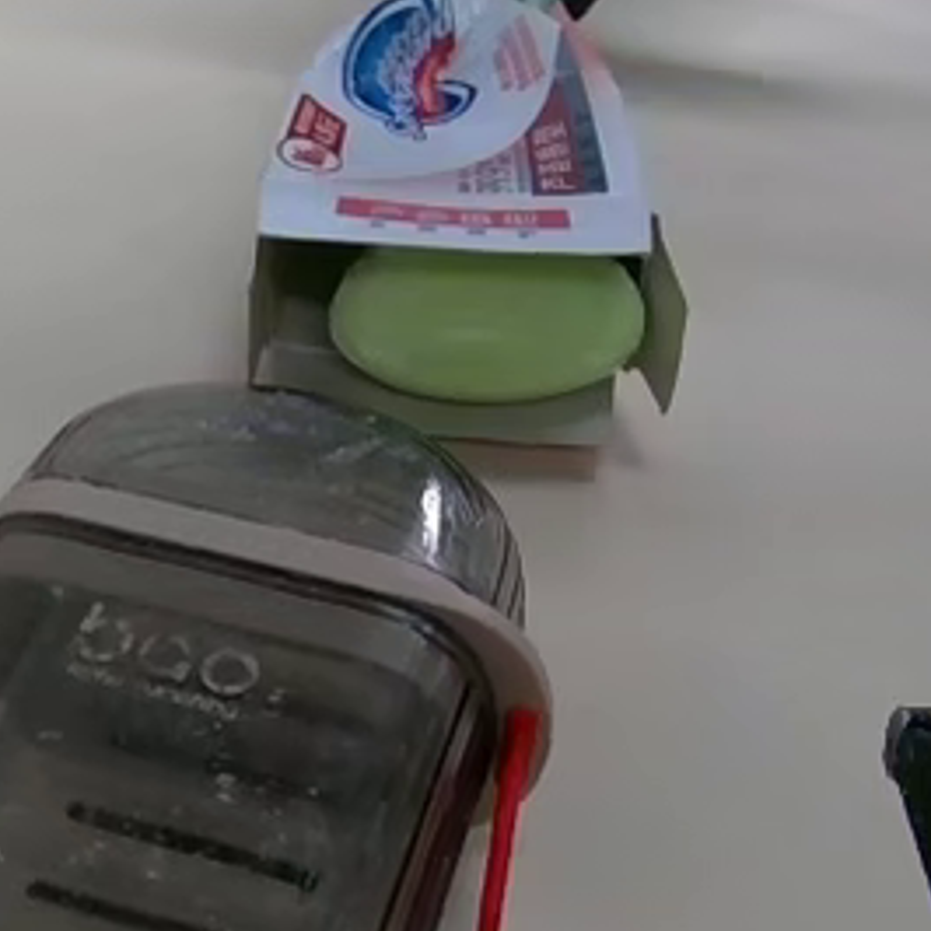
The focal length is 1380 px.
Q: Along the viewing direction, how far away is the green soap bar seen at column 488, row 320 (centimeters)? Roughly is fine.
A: Estimated at 21 cm.
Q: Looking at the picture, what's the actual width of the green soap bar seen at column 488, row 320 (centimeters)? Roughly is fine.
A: That'd be about 2 cm.
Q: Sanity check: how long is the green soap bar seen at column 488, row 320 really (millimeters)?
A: 48 mm or so.
